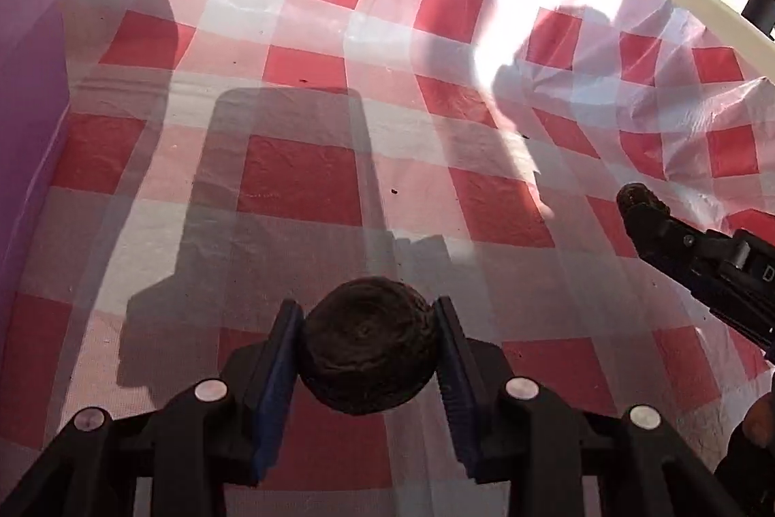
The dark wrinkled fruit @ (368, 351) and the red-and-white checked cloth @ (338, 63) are 24 cm apart.
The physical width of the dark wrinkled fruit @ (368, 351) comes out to 4 cm.
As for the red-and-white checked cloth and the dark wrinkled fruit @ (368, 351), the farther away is the red-and-white checked cloth.
